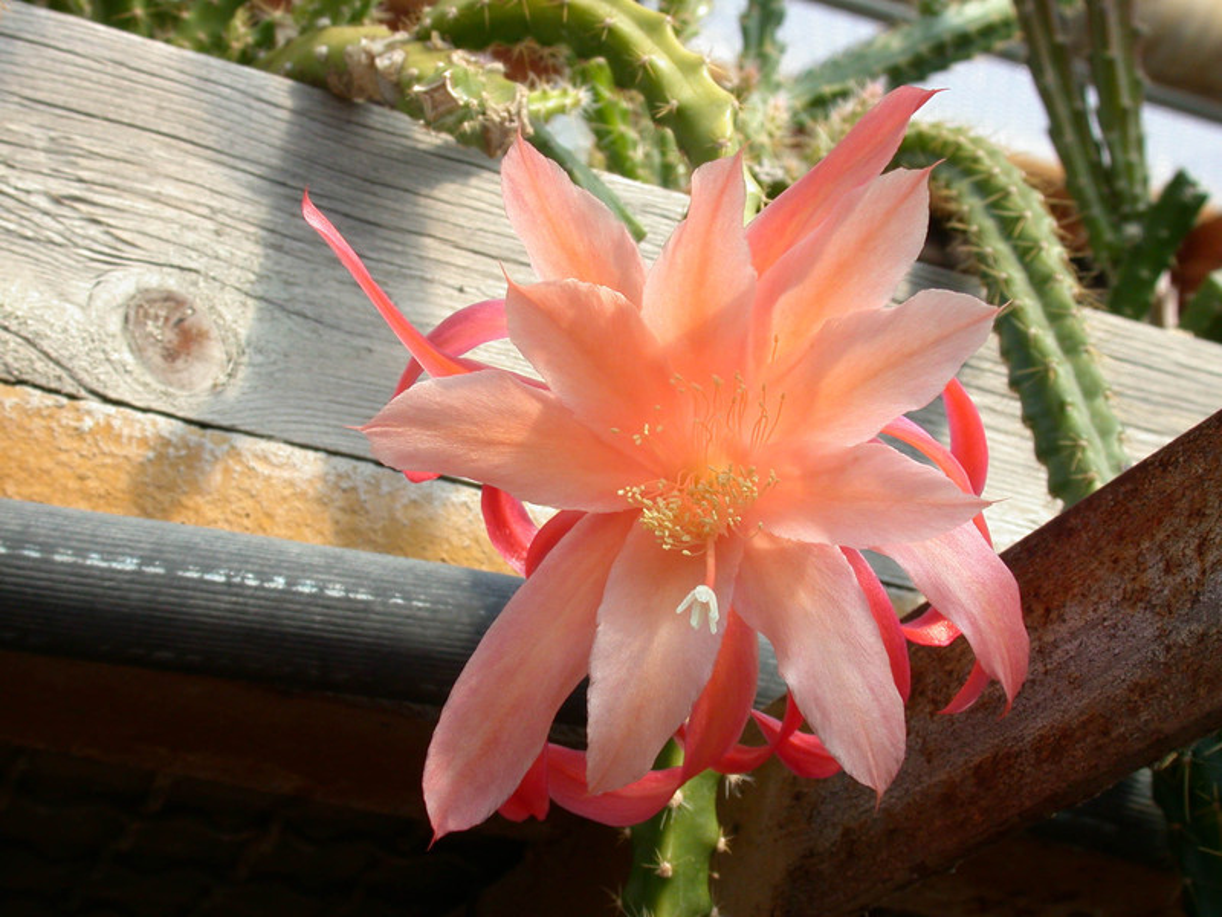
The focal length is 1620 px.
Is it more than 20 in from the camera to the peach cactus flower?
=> no
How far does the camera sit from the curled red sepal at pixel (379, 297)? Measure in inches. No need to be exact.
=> 11
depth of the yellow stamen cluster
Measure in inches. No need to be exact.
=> 10
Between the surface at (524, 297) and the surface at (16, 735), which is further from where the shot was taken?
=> surface at (16, 735)
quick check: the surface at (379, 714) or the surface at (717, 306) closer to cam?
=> surface at (717, 306)
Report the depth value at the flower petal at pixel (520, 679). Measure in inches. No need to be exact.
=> 10
